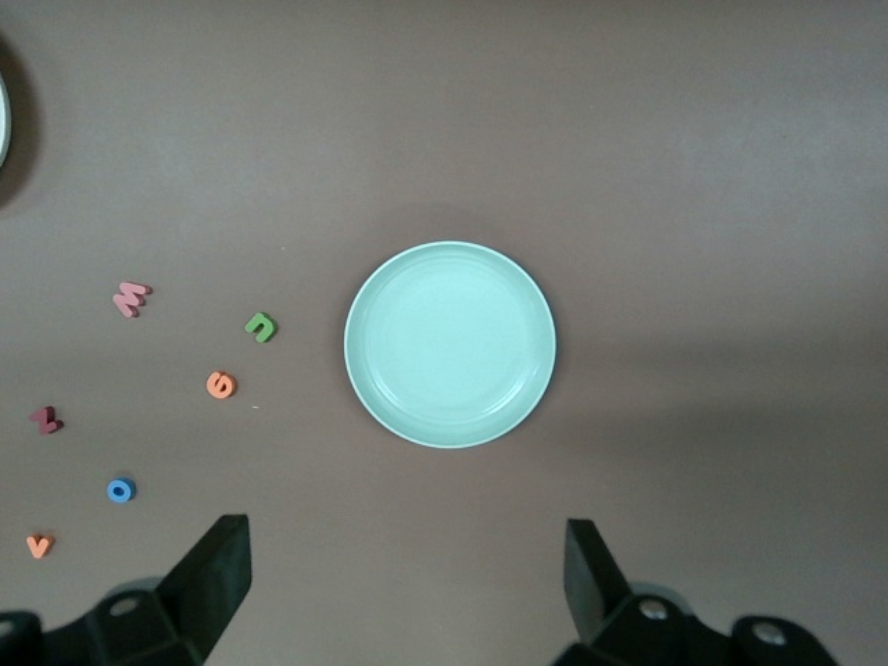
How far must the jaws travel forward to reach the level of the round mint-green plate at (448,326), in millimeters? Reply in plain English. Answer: 362 millimeters ahead.
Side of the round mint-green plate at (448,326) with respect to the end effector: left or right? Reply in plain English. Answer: Right, no doubt.
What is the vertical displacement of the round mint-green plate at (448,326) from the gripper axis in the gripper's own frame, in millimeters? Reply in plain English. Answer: You need 26 millimeters up.
